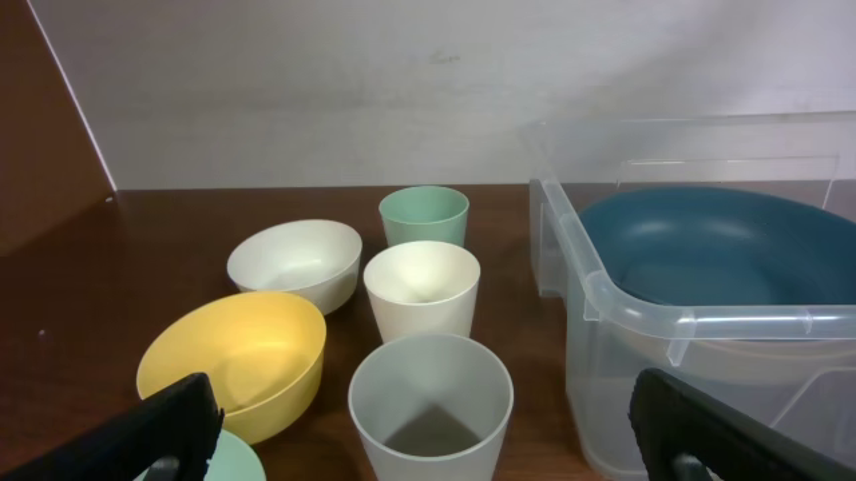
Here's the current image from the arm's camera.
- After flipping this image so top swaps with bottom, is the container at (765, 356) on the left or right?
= right
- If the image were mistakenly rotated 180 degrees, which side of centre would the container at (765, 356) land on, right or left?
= left
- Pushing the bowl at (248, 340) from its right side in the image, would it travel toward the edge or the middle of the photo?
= the edge
